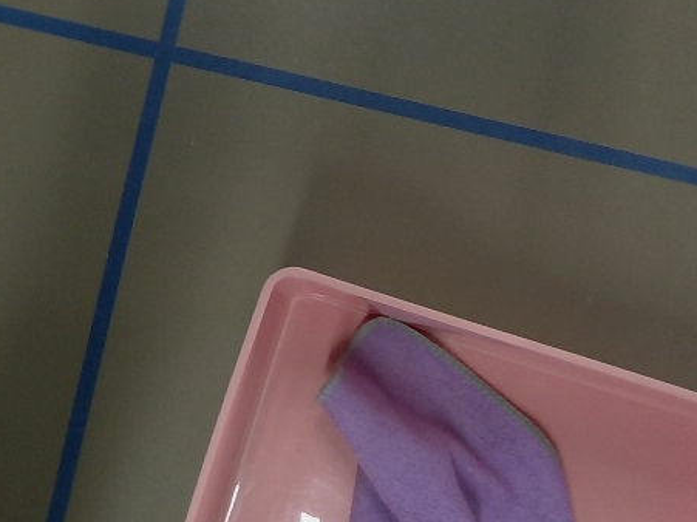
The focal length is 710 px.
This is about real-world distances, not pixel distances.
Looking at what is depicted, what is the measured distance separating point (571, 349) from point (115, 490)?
11.07 inches

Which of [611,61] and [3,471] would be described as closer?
[3,471]

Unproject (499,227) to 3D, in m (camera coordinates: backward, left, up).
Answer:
(-0.428, -0.090, 0.020)

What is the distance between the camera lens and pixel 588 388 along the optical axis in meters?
0.42

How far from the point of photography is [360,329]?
0.41 meters

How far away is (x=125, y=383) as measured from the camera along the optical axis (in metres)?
0.41

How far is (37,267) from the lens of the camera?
41.5 centimetres

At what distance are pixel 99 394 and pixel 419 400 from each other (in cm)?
18.7

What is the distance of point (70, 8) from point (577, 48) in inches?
11.87

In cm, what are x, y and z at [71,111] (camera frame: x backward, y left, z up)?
(-42.0, 16.3, 8.8)

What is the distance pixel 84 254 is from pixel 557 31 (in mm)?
310

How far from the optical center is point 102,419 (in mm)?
413

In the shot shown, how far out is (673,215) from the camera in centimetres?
43.3

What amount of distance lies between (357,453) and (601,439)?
151 mm

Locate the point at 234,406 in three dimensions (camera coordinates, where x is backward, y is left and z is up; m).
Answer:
(-0.328, 0.053, -0.068)

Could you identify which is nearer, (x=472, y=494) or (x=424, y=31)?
(x=472, y=494)

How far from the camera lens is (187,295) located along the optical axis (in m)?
0.42

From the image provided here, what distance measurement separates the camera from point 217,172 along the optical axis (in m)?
0.42

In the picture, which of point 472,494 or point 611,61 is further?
point 611,61

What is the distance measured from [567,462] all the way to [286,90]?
27.5cm

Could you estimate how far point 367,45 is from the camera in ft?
1.41
